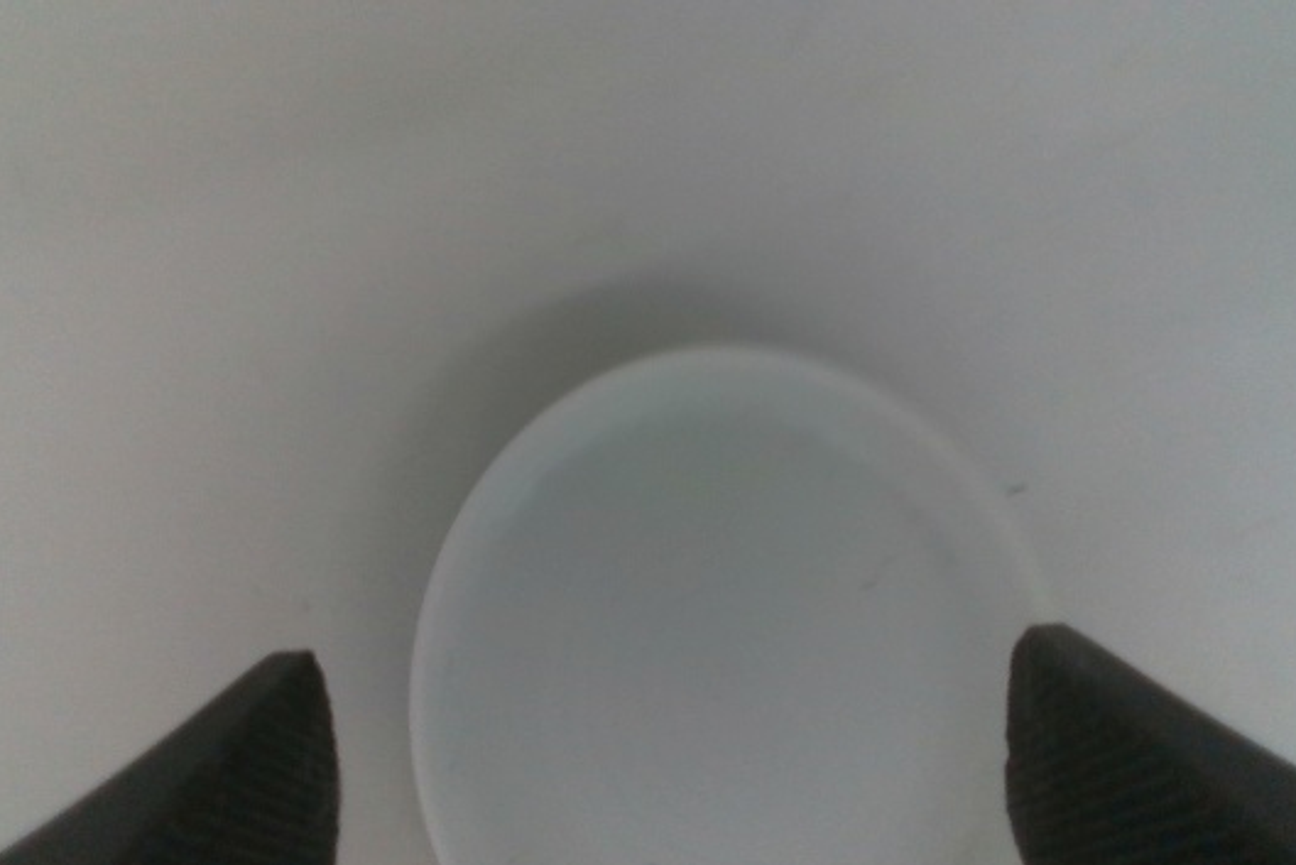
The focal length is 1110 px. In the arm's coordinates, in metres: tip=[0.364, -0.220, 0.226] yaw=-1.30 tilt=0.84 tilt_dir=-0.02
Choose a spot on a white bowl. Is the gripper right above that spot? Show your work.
White bowl: at (731, 601)
Where the gripper would land: (460, 848)
Gap right in the picture ≈ 0.076 m
Gap up in the picture ≈ 0.066 m
Picture right, in the arm's axes = (cos(yaw), sin(yaw)) = (cos(-1.30), sin(-1.30)) = (0.267, -0.964)
Picture up, in the arm's axes = (-sin(yaw), cos(yaw)) = (0.964, 0.267)
Move = gap right * picture right + gap up * picture up = 0.076 * (0.267, -0.964) + 0.066 * (0.964, 0.267) = (0.084, -0.056) m
New position = tip + move = (0.364, -0.220) + (0.084, -0.056) = (0.448, -0.276) m
Distance to move = sqrt(0.084^2 + (-0.056)^2) = 0.101 m
Lined up (within 0.02 m)? 0.101 >= 0.02, so no
